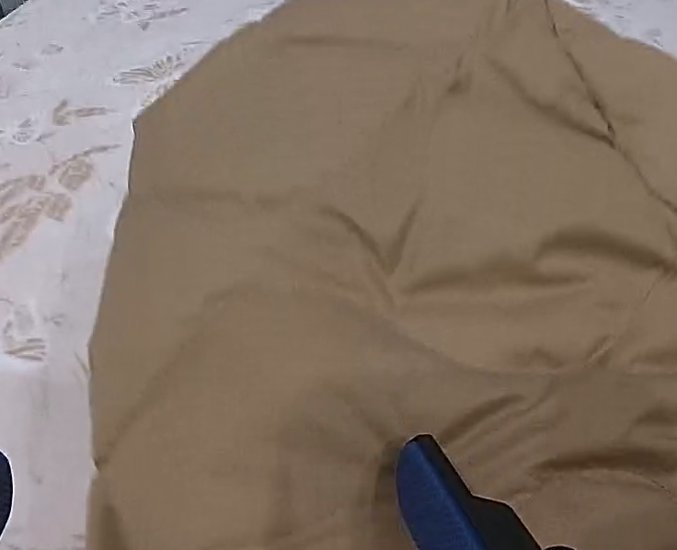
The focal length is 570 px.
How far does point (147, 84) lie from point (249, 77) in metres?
0.304

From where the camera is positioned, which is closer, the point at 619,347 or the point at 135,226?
the point at 619,347

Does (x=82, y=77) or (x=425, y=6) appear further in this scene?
(x=82, y=77)

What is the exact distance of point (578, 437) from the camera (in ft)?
0.387

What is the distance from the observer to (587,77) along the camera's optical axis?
0.601ft

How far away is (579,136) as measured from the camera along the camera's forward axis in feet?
0.553

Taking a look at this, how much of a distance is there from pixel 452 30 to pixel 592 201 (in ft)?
0.274

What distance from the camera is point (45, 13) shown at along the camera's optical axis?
0.664 metres

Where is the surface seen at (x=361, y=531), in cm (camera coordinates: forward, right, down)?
(10.7, 0.6, 5.1)

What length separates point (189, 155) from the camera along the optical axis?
193 mm

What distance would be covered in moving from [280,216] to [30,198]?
0.273m

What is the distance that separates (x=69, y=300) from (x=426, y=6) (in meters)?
0.230

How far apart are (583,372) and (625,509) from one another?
0.034m

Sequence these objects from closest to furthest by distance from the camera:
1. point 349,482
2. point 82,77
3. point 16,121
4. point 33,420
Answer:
point 349,482 < point 33,420 < point 16,121 < point 82,77

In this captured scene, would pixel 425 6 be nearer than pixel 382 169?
No

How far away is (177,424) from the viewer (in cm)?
12.7

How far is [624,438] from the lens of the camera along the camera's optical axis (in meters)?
0.117

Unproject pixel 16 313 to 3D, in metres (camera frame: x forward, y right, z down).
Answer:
(0.275, -0.174, 0.020)

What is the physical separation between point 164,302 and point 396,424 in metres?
0.073

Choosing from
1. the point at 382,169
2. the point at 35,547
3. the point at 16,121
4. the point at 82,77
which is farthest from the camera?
the point at 82,77

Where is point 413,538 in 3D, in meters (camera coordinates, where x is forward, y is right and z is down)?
(0.106, 0.017, 0.052)

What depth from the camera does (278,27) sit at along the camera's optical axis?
0.742 feet

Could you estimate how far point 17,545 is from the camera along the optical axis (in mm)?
186
